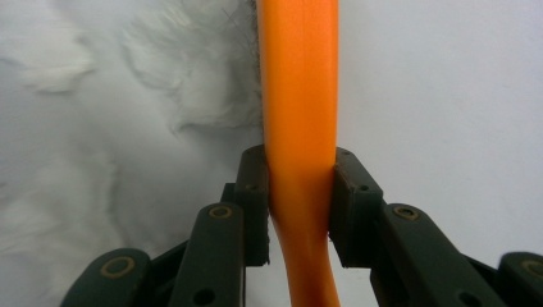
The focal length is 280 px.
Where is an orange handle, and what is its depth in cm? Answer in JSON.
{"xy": [296, 22], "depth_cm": 7.9}
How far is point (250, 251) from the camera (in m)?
0.078
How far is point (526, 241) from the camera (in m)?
0.208
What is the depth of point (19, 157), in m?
0.124
